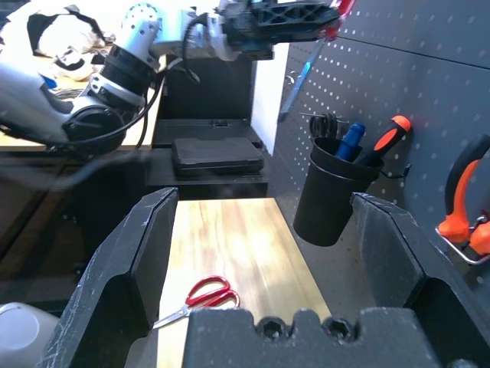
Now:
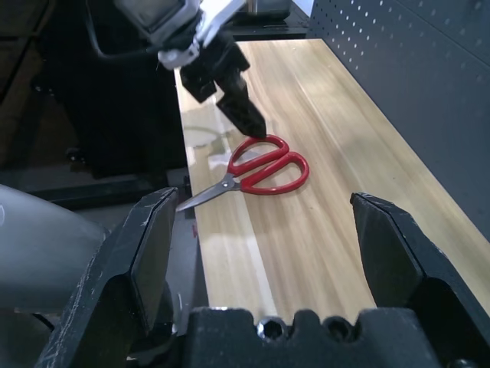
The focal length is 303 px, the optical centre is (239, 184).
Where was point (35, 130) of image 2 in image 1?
[51, 243]
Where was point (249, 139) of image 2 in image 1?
[204, 278]
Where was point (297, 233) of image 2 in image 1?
hidden
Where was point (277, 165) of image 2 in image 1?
[219, 299]
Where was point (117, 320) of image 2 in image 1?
on the gripper
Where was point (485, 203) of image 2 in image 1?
hidden
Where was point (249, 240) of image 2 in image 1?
hidden
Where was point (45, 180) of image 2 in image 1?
[50, 290]
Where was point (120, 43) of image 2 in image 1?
[131, 194]
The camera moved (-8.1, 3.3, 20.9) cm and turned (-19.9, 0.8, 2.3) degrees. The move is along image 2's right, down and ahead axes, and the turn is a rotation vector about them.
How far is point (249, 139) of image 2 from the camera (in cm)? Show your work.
Same point in image 1: (204, 278)
Lens distortion: small
Corrected for the turn = (204, 278) rotated by (19.9, -0.8, -2.3) degrees = (203, 171)
Parallax in x = 203 - 249 = -46 px
Pixels from centre = 203 - 239 = -36 px
Depth = (focal length * move right - pixels from centre * move ahead) / parallax = (303 * (-8.1) - (-36) * 20.9) / (-46) = (-2454.3 - (-752.4)) / (-46) = -1701.9 / (-46) = 37.0 cm
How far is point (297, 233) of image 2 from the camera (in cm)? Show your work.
Same point in image 1: hidden, so can't triangulate
Estimated depth ~ 29.9 cm
